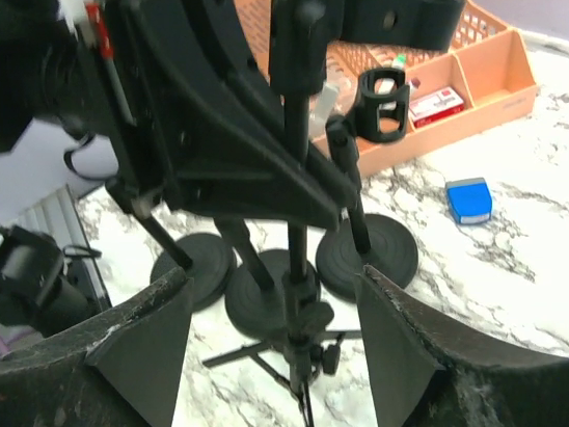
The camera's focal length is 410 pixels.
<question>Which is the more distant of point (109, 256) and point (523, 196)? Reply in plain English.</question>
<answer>Of the two, point (109, 256) and point (523, 196), the farther is point (109, 256).</answer>
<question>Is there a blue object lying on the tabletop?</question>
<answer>Yes, there is</answer>
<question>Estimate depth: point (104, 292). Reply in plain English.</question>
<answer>The distance from the camera to point (104, 292) is 21.1 inches.</answer>
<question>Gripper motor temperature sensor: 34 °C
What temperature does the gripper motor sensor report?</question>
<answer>34 °C</answer>
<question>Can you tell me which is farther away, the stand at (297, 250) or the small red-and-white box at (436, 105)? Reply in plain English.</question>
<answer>Comparing the stand at (297, 250) with the small red-and-white box at (436, 105), the object at greater depth is the small red-and-white box.</answer>
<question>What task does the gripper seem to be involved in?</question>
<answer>Handling black stands on a table</answer>
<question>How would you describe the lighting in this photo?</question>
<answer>The scene is brightly and fairly evenly lit, though the black objects look dark.</answer>
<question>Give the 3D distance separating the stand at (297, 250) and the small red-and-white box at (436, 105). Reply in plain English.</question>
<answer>Taking depth into account, the stand at (297, 250) and the small red-and-white box at (436, 105) are 15.5 inches apart.</answer>
